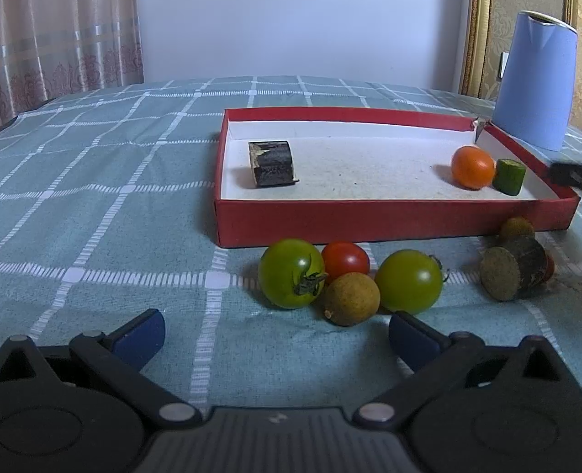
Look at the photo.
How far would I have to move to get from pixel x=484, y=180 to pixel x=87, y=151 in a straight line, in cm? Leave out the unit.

40.8

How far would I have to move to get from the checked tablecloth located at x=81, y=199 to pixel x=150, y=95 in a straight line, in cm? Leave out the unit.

33.4

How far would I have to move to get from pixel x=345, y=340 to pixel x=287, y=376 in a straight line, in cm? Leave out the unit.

3.3

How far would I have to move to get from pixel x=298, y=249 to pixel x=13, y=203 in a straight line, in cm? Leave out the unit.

27.4

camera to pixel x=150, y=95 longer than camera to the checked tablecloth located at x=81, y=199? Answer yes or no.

Yes.

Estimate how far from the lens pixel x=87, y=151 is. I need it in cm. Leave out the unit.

32.3

